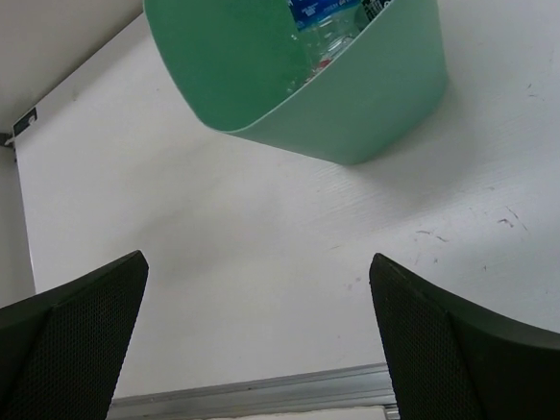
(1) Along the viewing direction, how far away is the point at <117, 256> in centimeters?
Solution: Close to 73.1 centimetres.
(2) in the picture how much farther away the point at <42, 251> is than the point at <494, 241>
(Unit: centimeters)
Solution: Looks like 44.5 centimetres.
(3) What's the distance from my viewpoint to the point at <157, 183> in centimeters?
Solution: I'd estimate 68.4 centimetres.
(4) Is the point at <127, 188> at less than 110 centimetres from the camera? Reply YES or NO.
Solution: YES
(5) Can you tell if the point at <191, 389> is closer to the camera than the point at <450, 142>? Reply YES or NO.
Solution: NO
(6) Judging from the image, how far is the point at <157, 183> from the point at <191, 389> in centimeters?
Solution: ~36.6 centimetres
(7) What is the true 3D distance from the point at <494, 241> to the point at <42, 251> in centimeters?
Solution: Roughly 91.3 centimetres.
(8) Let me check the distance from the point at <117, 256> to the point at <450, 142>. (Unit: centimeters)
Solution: approx 61.7 centimetres
